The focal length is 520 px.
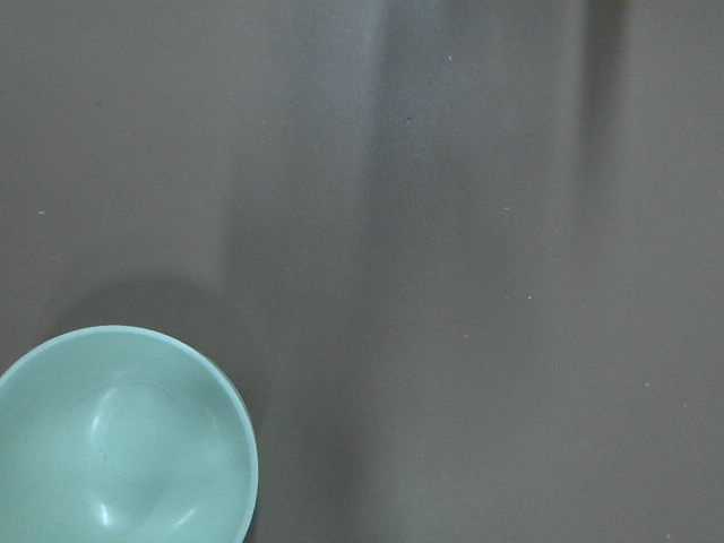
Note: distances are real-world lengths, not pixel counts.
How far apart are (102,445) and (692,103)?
392mm

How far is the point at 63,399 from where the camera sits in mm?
274

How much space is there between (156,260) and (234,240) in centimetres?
4.6

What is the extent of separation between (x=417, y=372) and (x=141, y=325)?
160mm

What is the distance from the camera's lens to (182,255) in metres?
0.301

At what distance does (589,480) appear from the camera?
0.293 metres

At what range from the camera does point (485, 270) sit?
30.1 cm

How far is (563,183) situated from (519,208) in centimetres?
3.0

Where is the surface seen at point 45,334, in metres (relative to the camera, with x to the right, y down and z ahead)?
(-0.181, 0.037, 0.298)

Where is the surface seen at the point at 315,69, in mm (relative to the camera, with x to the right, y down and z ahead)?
(-29, -119, 310)

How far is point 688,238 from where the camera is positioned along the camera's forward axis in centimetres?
30.3

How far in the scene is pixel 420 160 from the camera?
30.6cm

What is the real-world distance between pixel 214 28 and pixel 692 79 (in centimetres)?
28.6

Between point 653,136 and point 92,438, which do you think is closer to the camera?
point 92,438

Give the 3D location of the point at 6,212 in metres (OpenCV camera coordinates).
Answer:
(-0.207, -0.034, 0.302)

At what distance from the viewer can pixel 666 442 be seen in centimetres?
29.5

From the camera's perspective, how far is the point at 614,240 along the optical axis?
0.303 metres

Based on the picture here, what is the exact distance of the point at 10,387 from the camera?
0.246 m

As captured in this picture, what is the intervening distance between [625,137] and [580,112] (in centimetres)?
3.0
